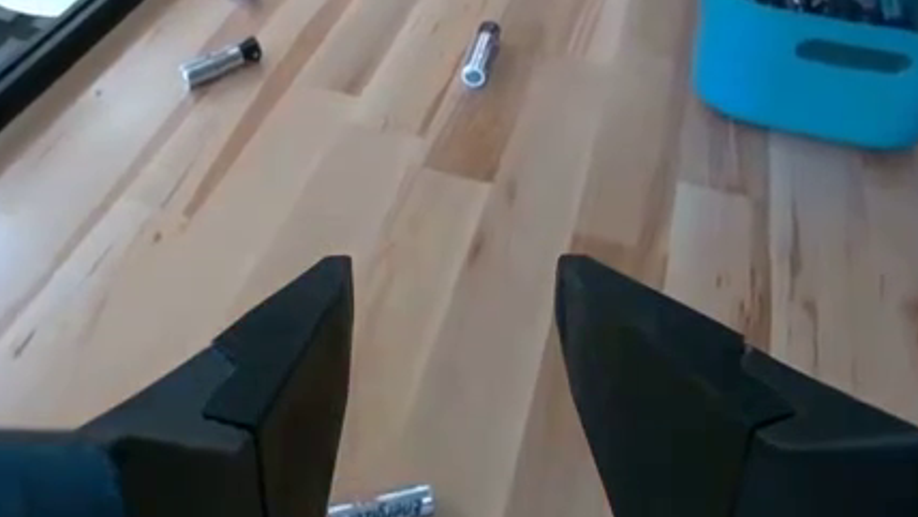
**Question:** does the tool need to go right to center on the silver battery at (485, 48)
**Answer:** yes

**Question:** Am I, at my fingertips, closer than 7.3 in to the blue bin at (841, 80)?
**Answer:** no

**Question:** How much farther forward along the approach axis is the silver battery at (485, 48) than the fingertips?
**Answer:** 12.6 in

